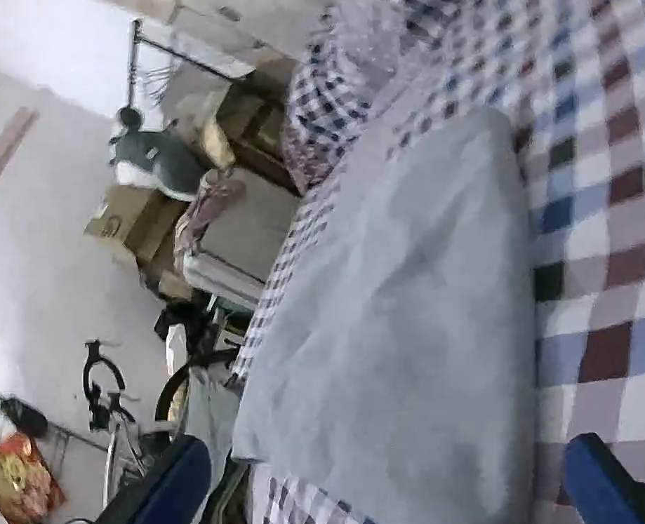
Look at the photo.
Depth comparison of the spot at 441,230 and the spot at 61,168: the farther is the spot at 61,168.
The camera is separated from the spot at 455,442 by 0.174 meters.
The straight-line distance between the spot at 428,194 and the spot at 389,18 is 0.567 meters.
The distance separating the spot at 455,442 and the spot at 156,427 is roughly 1.543 meters.
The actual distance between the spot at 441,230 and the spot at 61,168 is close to 2.490 meters.
